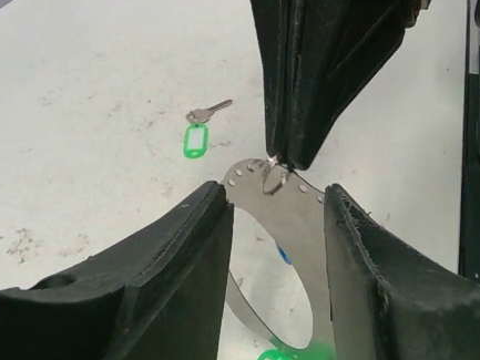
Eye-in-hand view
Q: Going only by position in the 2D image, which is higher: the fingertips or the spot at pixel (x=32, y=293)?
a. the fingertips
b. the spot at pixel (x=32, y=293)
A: a. the fingertips
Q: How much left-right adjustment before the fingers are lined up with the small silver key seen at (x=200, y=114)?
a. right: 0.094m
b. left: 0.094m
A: b. left: 0.094m
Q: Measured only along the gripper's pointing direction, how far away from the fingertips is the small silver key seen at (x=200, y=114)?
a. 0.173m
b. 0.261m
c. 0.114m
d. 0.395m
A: b. 0.261m
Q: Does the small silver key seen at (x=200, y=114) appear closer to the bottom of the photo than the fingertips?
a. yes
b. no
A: b. no
